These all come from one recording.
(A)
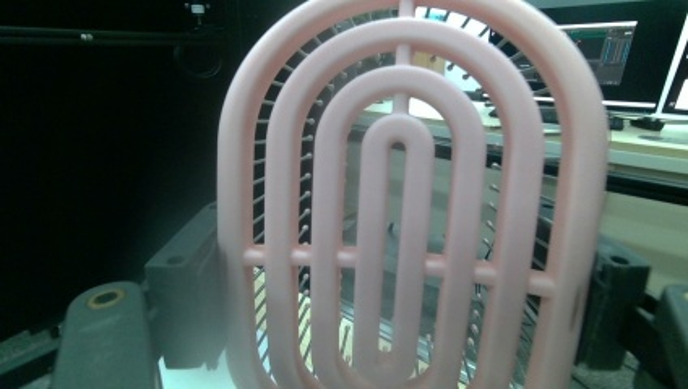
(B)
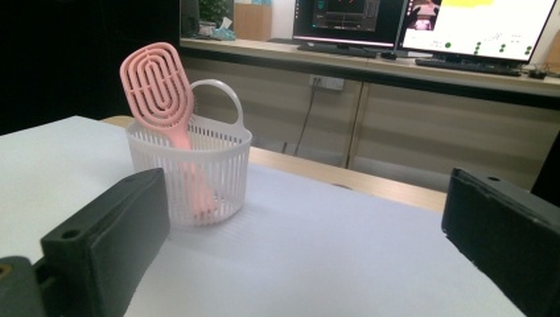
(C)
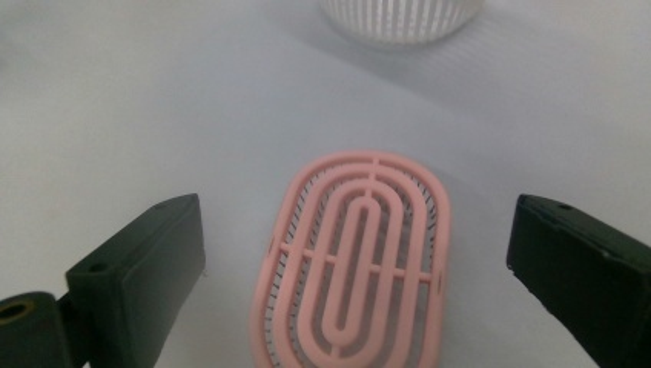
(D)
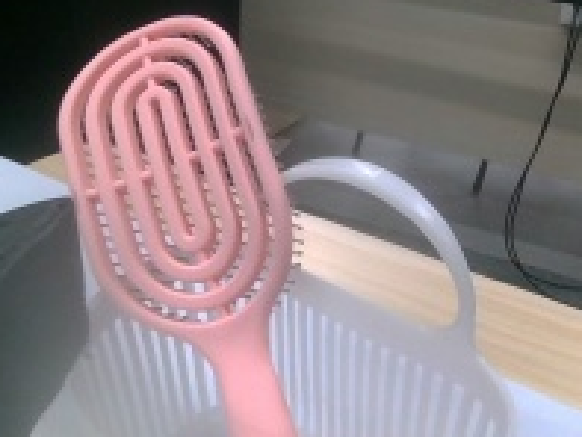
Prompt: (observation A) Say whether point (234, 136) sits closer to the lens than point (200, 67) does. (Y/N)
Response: Y

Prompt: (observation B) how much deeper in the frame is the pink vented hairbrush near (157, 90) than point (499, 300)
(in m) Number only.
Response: 0.09

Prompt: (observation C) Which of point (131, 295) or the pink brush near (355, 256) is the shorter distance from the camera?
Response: point (131, 295)

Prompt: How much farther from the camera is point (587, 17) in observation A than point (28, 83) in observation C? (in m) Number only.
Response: 0.98

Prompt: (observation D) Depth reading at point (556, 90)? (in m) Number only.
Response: 1.31

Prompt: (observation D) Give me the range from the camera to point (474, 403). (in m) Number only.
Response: 0.19

